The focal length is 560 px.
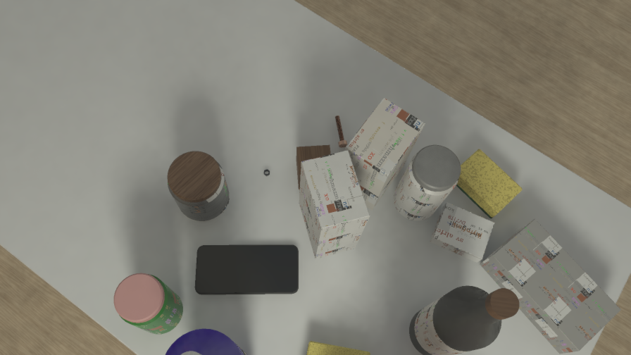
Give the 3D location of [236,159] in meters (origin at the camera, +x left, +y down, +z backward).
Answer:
(0.134, -0.030, -0.940)

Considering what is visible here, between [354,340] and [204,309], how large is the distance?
233 millimetres

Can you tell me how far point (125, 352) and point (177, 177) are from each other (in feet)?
3.23

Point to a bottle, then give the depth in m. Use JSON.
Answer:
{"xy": [462, 320], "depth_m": 0.643}

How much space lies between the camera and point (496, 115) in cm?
191.6

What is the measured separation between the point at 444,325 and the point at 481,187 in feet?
1.00

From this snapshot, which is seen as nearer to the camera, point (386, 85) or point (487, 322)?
point (487, 322)

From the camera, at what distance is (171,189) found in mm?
803

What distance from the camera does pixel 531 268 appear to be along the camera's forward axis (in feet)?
2.73

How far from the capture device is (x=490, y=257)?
0.85 meters

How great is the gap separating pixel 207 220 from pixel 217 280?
0.10 metres

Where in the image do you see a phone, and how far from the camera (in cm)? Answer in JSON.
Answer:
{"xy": [247, 269], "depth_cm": 86.6}

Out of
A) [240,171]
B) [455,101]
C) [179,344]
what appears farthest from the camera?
[455,101]

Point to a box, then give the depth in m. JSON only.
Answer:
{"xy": [382, 148], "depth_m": 0.783}

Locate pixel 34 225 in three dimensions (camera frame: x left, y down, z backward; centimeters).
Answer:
(44.5, 7.7, -88.4)

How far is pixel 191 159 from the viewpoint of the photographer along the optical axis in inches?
32.28

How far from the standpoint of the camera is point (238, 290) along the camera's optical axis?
85.4 cm

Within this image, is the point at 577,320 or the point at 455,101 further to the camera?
the point at 455,101

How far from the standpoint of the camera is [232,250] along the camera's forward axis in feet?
2.87

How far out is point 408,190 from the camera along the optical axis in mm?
826

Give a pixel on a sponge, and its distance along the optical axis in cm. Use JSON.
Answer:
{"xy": [486, 184], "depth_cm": 90.5}
